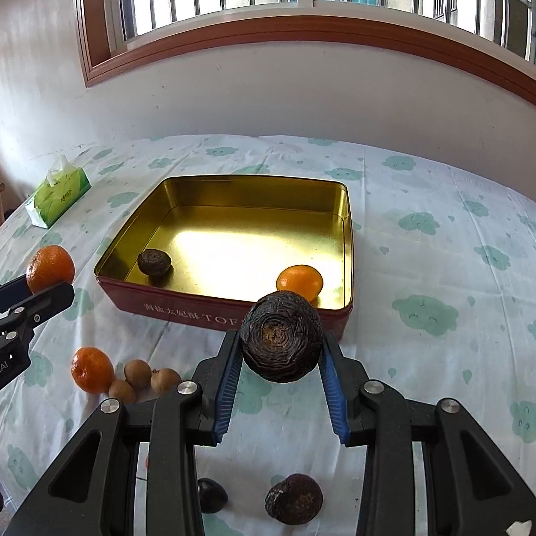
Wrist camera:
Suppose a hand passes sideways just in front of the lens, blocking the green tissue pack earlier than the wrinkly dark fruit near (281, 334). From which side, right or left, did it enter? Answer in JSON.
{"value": "left"}
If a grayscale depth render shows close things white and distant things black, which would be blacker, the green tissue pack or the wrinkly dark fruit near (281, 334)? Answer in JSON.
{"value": "the green tissue pack"}
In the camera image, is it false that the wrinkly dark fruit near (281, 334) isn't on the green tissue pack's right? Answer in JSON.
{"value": "yes"}
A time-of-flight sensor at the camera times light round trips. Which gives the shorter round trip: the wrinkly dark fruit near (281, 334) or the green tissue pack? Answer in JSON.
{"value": "the wrinkly dark fruit"}
